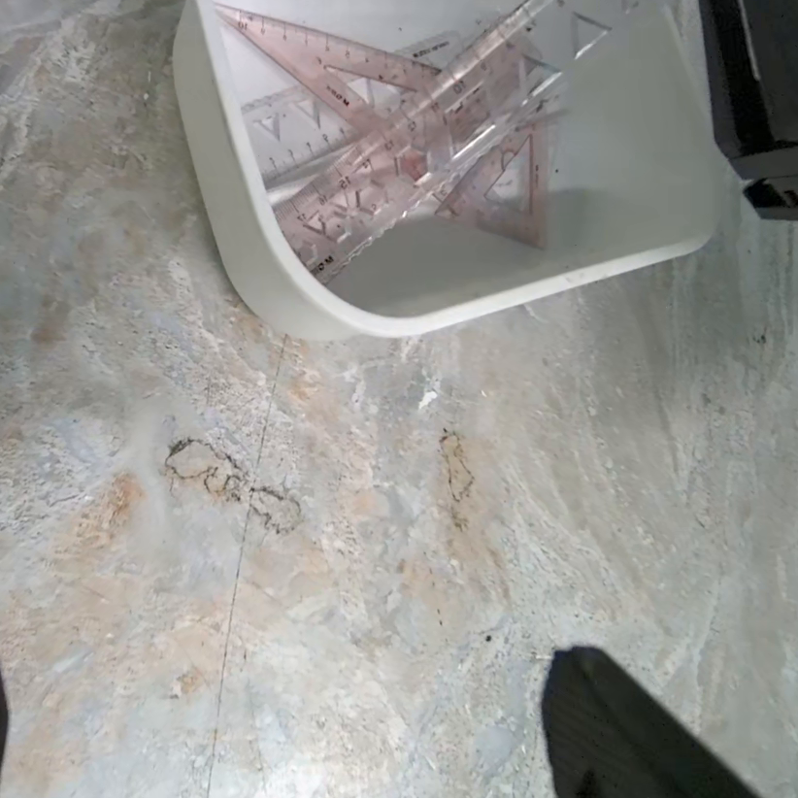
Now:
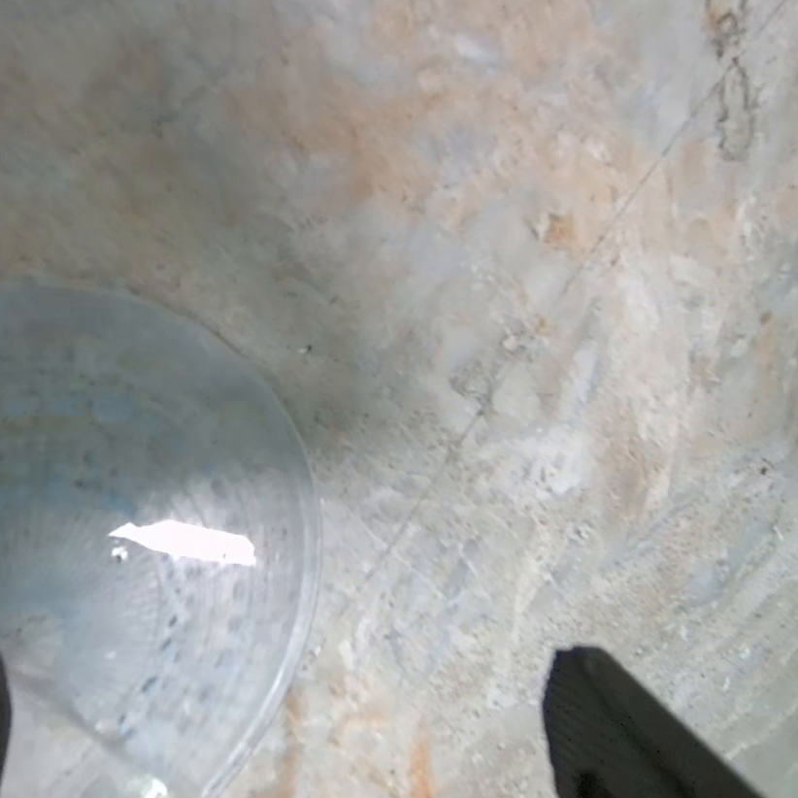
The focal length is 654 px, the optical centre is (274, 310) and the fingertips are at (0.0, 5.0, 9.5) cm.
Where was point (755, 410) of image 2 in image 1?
[444, 615]
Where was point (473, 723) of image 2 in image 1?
out of view
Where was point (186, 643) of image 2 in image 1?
out of view
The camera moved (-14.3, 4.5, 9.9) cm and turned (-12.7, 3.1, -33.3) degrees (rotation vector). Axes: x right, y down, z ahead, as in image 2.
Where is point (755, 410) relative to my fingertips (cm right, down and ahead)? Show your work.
Same point in image 1: (444, 615)
Lens distortion: small
Without the rotation = (444, 615) rotated by (12.7, -3.1, 33.3) degrees = (257, 487)
Parallax in x = 257 - 755 = -498 px
Pixels from centre = 257 - 274 = -17 px
Depth = (focal length * move right - pixels from centre * move ahead) / parallax = (654 * (-14.3) - (-17) * 9.9) / (-498) = (-9352.2 - (-168.3)) / (-498) = -9183.9 / (-498) = 18.4 cm
Right of the camera ~ 13.6 cm
Down from the camera ~ 2.6 cm
Offset = (right, down, depth) - fingertips = (13.6, 2.6, 18.4) - (0.0, 5.0, 9.5) = (13.6, -2.4, 8.9) cm
Is that point where the fingertips would close? no
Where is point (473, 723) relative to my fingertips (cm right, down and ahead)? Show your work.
Same point in image 1: out of view, so can't triangulate
Depth by eye ~ 16.0 cm
Right of the camera ~ 4.9 cm
Down from the camera ~ 9.5 cm
Offset = (right, down, depth) - fingertips = (4.9, 9.5, 16.0) - (0.0, 5.0, 9.5) = (4.9, 4.5, 6.5) cm
Is that point where the fingertips would close? no
